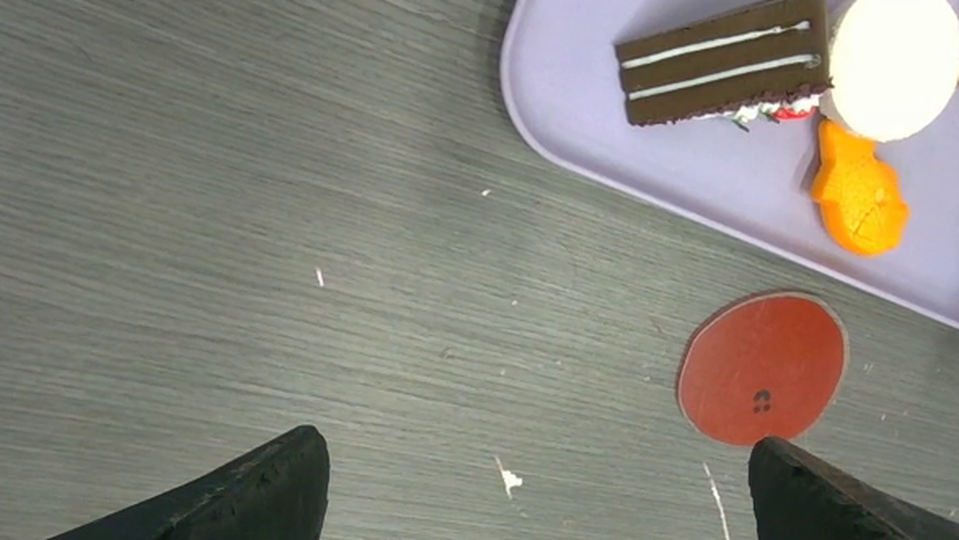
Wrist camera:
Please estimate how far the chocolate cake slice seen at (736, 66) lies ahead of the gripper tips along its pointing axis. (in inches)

5.9 inches

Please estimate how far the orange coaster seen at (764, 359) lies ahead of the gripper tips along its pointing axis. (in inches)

5.1 inches

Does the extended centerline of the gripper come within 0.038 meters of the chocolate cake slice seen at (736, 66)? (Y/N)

N

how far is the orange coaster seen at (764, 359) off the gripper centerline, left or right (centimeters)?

right: 10.4 centimeters

